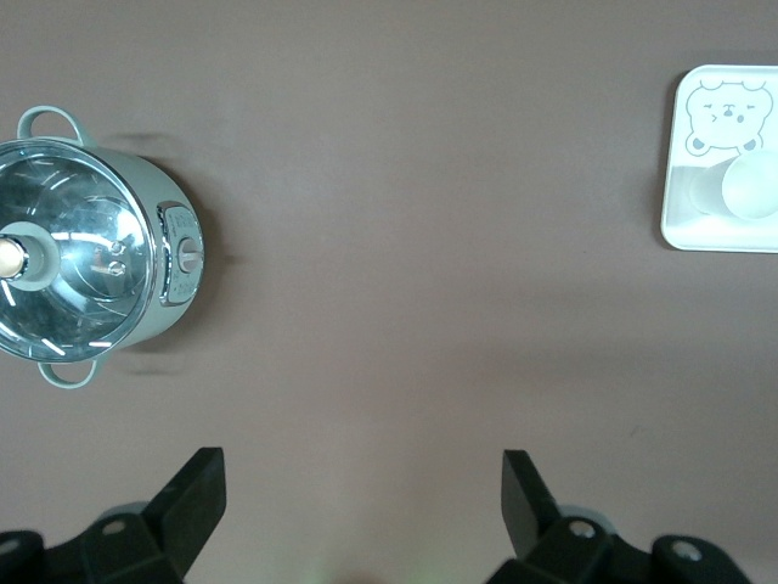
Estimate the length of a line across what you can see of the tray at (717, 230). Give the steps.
True size ≈ 22.4 cm
Edges: (718, 251), (722, 65)
Apparent size = √((722 − 718)² + (251 − 65)²) = 186 px
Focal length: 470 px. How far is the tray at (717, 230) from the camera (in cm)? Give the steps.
Distance = focal length × true size / apparent size = 470 × 22.4 / 186 = 56.6 cm
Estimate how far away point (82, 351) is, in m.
0.54
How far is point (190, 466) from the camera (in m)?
0.14
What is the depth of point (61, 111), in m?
0.49
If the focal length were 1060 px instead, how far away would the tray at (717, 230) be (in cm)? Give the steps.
Distance = focal length × true size / apparent size = 1060 × 22.4 / 186 = 127.7 cm
